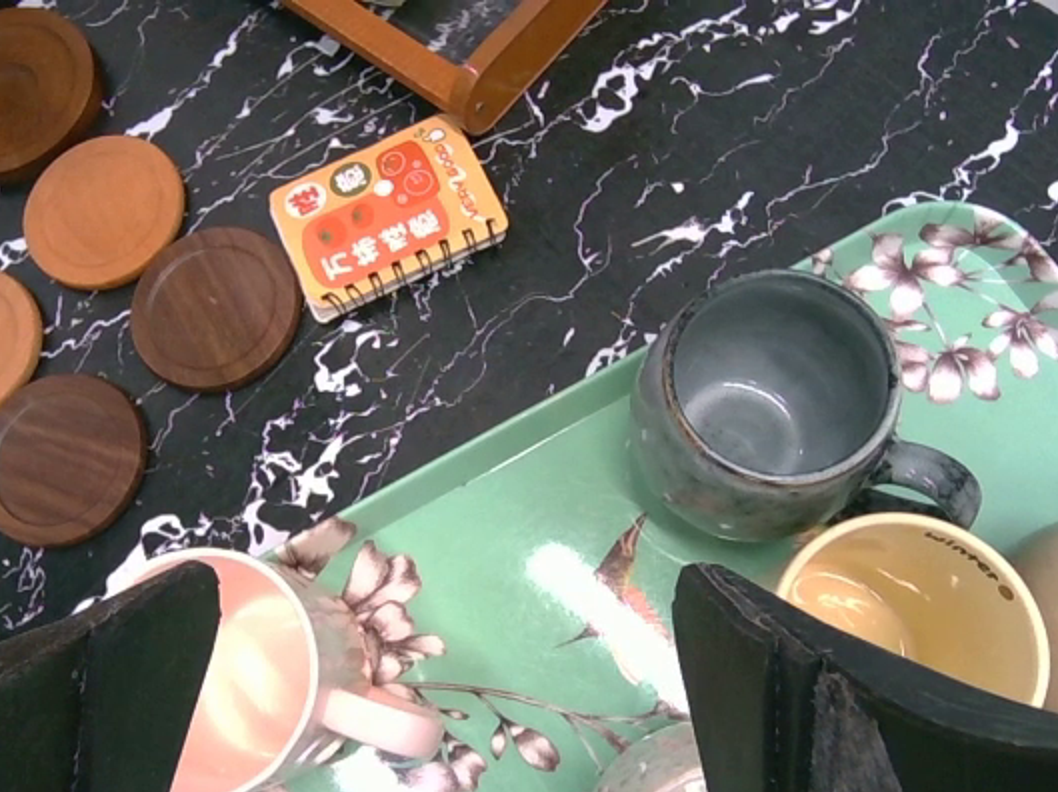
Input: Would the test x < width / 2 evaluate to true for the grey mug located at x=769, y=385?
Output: no
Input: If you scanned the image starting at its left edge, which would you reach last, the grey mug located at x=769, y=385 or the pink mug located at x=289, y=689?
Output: the grey mug
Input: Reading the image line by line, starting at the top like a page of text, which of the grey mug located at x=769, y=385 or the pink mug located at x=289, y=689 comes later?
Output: the pink mug
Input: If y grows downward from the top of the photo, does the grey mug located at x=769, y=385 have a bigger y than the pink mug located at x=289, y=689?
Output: no
